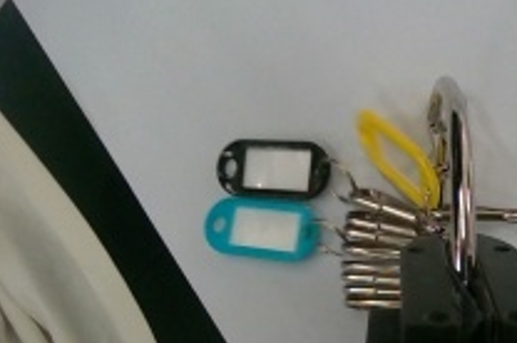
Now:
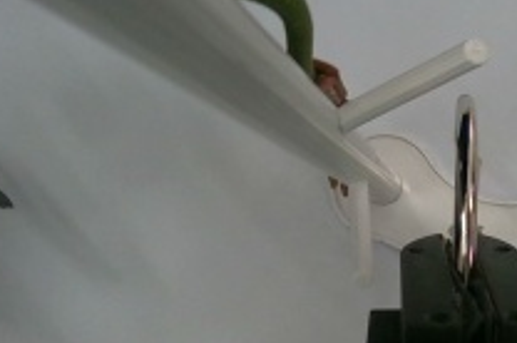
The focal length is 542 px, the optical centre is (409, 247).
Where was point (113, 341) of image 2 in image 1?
out of view
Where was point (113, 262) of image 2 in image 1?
out of view
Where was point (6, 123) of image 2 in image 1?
out of view
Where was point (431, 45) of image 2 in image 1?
out of view
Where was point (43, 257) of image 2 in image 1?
out of view
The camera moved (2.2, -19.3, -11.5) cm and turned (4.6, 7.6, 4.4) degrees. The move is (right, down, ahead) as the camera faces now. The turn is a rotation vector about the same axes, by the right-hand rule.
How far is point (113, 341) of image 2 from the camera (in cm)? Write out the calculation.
Match in image 1: out of view, so can't triangulate
Depth ≈ 32.7 cm
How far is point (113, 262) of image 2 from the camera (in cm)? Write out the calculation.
Match in image 1: out of view, so can't triangulate
Depth ≈ 32.7 cm
